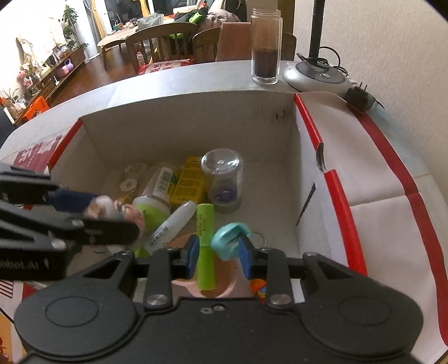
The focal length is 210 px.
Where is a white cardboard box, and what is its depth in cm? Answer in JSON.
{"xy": [182, 126], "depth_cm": 24.1}
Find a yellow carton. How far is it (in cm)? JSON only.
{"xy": [188, 182], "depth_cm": 23.3}
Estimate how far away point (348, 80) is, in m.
0.382
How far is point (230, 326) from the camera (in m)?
0.046
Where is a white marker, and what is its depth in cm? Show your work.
Location: (171, 227)
Edge pixels: (164, 221), (178, 233)
Size in pixels = √((178 - 164)² + (233 - 221)²) = 18 px
Real size ≈ 1.7 cm
Distance = focal length · real size / size in pixels = 210 · 1.7 / 18 = 19.8 cm
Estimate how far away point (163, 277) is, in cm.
6.9
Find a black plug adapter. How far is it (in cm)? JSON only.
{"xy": [360, 98], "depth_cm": 32.7}
